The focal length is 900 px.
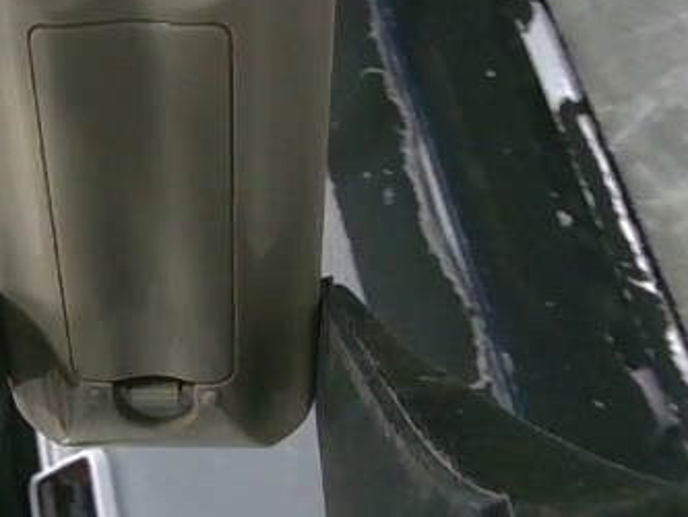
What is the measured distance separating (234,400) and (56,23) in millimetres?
62

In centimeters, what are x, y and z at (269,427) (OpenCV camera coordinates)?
(-1.2, 2.6, 14.0)

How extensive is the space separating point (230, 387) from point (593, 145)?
0.557 feet

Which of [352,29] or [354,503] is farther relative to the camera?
[352,29]

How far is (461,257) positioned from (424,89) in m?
0.061

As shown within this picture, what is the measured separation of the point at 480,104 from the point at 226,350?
195 millimetres

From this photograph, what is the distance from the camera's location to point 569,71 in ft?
0.903

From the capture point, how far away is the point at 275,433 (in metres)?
0.142

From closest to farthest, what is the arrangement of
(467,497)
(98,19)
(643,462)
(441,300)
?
(467,497)
(98,19)
(643,462)
(441,300)

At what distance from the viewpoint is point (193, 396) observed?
0.440 ft

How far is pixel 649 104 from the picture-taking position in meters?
0.255

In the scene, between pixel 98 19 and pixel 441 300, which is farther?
pixel 441 300

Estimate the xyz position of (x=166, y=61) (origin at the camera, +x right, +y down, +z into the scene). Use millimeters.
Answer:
(-21, -24, 105)

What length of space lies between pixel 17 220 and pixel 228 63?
3.6 cm

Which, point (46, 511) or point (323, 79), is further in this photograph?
point (46, 511)

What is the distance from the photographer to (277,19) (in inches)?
4.16

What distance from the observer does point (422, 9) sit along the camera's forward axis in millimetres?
322

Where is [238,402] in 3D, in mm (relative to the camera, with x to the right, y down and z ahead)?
(-16, 21, 136)

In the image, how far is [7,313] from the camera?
4.93 inches

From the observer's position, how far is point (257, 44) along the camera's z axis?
0.106 metres

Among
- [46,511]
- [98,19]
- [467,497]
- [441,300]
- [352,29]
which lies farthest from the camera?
[46,511]

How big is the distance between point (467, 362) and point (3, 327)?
0.201m

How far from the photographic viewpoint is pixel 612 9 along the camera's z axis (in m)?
0.262
